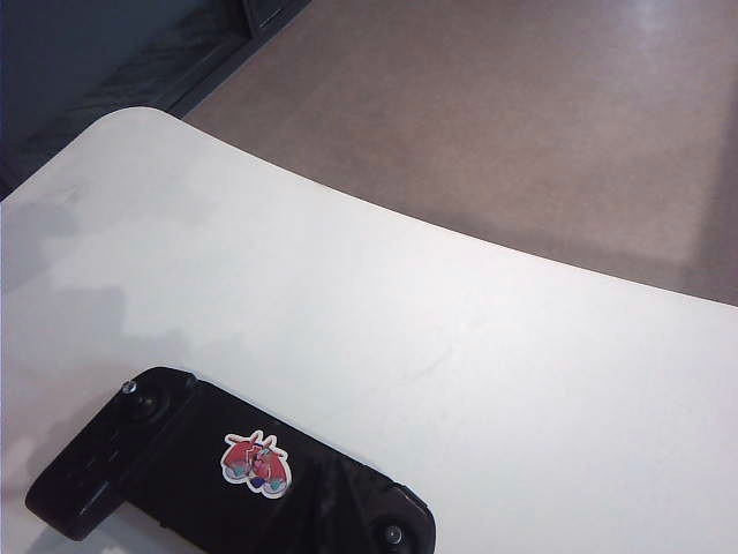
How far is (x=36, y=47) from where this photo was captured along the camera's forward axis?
1204 mm

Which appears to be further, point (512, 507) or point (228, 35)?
point (228, 35)

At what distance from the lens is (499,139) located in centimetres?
149.4

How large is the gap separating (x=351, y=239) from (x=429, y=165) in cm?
107.7

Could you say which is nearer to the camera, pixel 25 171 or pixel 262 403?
pixel 262 403

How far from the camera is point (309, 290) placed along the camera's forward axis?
0.403m

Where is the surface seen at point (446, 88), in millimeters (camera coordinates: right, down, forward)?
(222, -582, 1636)

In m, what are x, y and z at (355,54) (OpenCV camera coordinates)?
(-0.067, -0.738, 1.763)

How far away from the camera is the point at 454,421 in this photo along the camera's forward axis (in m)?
0.339

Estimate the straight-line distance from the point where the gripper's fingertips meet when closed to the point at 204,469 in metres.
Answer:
0.238

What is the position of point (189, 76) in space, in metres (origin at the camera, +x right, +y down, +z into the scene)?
(-0.570, -0.608, 1.615)

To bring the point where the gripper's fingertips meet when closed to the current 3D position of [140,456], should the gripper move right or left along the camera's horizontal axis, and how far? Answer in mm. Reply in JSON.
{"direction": "left", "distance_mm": 125}

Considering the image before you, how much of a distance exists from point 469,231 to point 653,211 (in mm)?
455

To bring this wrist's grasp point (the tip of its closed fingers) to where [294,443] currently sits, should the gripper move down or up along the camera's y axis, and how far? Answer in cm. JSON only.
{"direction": "down", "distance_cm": 6.3}

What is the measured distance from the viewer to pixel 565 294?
0.388 m

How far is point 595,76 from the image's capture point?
1.619m

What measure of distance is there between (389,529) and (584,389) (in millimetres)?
160

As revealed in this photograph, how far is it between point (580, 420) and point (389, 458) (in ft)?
0.407

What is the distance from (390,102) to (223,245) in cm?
129.8

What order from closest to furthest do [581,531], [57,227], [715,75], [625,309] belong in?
[581,531]
[625,309]
[57,227]
[715,75]

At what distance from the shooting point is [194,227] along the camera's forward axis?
17.54 inches

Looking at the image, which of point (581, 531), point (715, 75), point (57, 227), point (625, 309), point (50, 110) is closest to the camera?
point (581, 531)

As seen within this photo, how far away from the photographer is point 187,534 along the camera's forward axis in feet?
0.928

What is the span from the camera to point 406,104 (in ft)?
5.263

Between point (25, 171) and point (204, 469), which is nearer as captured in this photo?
point (204, 469)

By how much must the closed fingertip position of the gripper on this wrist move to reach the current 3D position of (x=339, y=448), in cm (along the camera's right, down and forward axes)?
(-1.4, 7.3, 23.8)

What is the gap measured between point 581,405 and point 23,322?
0.408 meters
